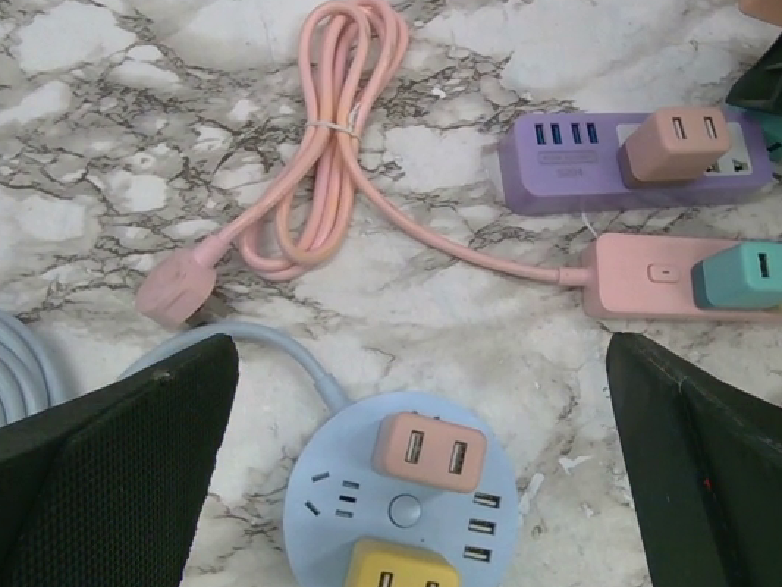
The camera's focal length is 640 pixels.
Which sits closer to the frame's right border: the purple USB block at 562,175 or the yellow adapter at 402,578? The purple USB block
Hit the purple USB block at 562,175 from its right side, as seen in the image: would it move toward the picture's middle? Yes
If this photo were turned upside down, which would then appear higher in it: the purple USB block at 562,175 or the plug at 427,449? The plug
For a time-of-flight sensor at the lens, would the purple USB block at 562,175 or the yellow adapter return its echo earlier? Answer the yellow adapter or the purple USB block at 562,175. The yellow adapter
